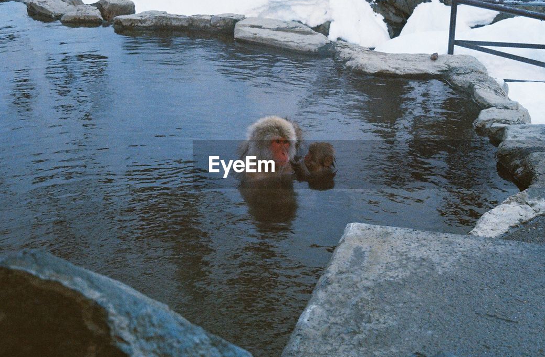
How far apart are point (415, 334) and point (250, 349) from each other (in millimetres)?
674

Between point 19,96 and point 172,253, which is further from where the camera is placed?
point 19,96

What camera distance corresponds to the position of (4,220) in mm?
3183

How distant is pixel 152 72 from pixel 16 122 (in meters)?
1.76

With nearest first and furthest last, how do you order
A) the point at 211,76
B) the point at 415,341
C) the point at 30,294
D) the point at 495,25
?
the point at 30,294
the point at 415,341
the point at 211,76
the point at 495,25

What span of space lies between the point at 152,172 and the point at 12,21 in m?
6.18

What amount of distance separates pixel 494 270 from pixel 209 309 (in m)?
1.19

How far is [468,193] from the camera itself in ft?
11.4

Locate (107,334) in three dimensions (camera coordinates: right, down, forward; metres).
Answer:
(-0.30, 0.28, 1.03)

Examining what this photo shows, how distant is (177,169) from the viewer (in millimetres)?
3912

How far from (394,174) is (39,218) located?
87.2 inches

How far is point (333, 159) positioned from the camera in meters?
3.91

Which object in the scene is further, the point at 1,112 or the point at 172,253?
the point at 1,112

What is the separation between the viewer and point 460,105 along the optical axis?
510cm

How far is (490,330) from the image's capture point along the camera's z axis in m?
1.85

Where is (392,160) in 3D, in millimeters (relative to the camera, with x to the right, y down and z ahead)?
(857, -131, 3961)

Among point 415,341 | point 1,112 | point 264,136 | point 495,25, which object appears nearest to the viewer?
point 415,341

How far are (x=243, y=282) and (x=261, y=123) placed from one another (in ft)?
4.78

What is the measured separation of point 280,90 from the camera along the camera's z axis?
5.48m

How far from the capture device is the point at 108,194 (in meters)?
3.50

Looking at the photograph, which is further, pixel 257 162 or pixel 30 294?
pixel 257 162

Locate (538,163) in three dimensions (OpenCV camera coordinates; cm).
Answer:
(173, -10, 356)

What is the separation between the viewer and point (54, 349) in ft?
3.38
